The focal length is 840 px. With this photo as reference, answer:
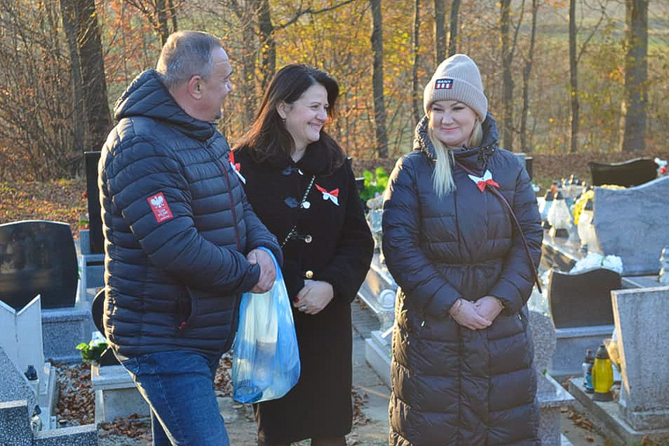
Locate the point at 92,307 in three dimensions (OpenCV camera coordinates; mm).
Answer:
(-1742, 609, 6016)

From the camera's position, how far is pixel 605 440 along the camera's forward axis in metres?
5.12

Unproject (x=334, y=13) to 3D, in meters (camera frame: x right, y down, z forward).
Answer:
(0.00, -5.91, 23.59)

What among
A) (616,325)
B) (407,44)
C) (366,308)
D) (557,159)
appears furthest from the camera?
(407,44)

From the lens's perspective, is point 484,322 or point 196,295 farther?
point 484,322

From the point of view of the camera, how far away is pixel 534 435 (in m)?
3.42

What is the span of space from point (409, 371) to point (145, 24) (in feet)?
51.2

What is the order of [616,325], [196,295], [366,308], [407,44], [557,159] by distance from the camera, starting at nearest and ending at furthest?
[196,295]
[616,325]
[366,308]
[557,159]
[407,44]

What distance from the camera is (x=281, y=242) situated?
3.57 metres

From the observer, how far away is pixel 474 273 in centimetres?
338

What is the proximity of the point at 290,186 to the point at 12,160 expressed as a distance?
1490 centimetres

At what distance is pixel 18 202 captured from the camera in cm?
1491

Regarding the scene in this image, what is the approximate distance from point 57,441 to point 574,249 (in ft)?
21.6

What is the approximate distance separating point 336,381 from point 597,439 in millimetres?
2270

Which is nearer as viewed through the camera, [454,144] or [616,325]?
[454,144]

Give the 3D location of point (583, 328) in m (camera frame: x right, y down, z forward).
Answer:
(1.92, 0.81, 6.43)

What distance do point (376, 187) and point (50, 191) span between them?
707 cm

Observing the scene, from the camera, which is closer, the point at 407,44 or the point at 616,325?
the point at 616,325

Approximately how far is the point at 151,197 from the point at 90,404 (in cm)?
398

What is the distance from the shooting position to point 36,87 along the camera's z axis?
1708 cm

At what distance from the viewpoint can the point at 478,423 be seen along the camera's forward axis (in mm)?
3322

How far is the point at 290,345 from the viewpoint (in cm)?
315

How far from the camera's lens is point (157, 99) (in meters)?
2.75
